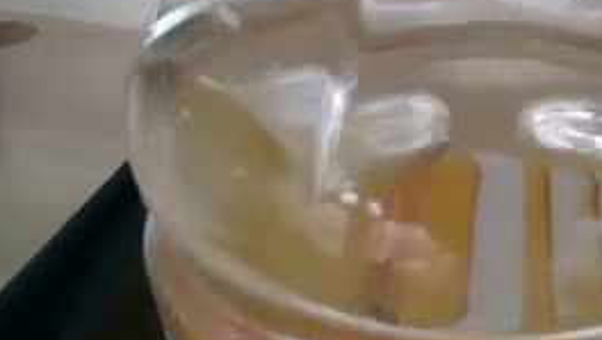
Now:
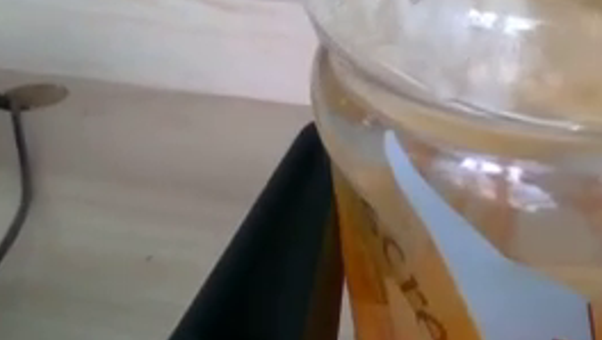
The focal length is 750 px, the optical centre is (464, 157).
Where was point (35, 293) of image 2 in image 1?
out of view
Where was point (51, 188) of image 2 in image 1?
[9, 134]
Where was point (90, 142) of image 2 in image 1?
[57, 85]
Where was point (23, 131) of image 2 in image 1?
out of view
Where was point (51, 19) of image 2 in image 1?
out of view
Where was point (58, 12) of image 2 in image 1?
out of view
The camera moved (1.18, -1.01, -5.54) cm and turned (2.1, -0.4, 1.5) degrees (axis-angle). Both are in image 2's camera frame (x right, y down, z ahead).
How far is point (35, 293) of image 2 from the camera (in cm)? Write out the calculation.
Same point in image 1: out of view, so can't triangulate
Depth by eye ≈ 37.2 cm
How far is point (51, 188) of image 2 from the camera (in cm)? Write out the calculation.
Same point in image 1: (9, 134)
Lens distortion: small
Without the rotation = (9, 134) rotated by (-2.1, 0.4, -1.5) degrees = (16, 173)
Disparity in x = 16 − 51 = -35 px
Pixels from centre = 16 − 464 = -448 px
Depth = (focal length × move right − pixels from centre × move ahead) ÷ disparity = (750 × 1.18 − (-448) × (-5.54)) ÷ (-35) = (885 − 2481.92) ÷ (-35) = -1596.92 ÷ (-35) = 45.6 cm
